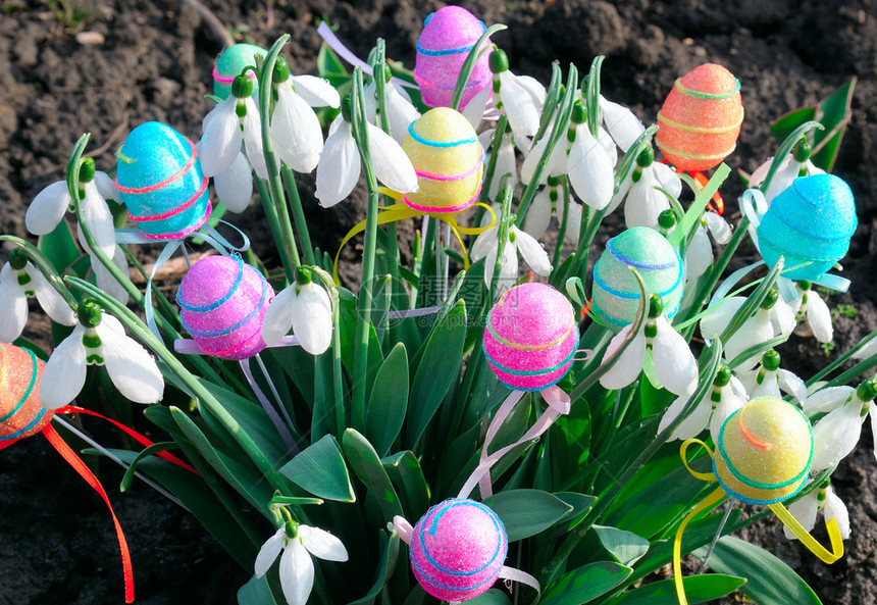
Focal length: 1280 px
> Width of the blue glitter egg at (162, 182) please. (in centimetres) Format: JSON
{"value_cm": 3.0}
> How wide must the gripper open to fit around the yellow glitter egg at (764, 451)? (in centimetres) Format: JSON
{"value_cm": 3.2}
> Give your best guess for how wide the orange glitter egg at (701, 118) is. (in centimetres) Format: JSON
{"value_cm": 3.2}
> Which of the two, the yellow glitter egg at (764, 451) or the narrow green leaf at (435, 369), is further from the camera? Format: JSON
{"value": "narrow green leaf"}
